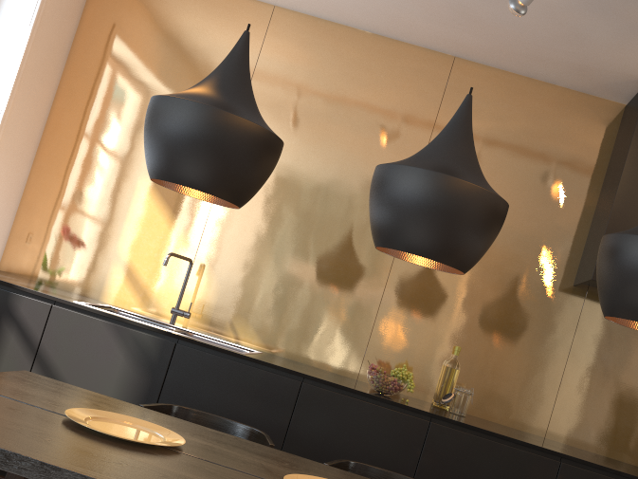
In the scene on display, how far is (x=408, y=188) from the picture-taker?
2.29 metres

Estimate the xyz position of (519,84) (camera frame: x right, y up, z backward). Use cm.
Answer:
(112, 87, -469)

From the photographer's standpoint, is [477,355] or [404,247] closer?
[404,247]

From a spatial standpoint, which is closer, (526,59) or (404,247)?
(404,247)

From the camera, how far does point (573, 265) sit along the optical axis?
454 cm

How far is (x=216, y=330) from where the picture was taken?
4715 mm

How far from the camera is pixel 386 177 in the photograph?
2353 millimetres

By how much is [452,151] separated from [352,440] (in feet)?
6.27

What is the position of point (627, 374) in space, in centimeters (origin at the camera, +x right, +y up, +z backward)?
(168, -73, -443)

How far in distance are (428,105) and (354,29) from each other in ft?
2.01

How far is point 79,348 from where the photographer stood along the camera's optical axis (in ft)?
13.3

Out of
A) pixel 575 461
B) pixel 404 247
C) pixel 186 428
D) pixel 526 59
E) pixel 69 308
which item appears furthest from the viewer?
pixel 526 59

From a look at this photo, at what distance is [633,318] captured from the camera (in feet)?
7.38

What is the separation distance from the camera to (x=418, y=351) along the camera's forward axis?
457 cm

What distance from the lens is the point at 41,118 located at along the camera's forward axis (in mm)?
4904

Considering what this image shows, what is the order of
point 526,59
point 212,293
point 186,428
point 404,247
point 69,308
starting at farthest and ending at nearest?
point 212,293
point 526,59
point 69,308
point 186,428
point 404,247

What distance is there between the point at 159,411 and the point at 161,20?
102 inches

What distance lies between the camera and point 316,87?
4.82m

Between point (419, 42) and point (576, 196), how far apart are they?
1.23m

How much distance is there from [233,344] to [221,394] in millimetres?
557

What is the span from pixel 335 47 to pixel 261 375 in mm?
1972

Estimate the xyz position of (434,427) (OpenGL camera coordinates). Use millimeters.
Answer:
(537, -873, -3832)
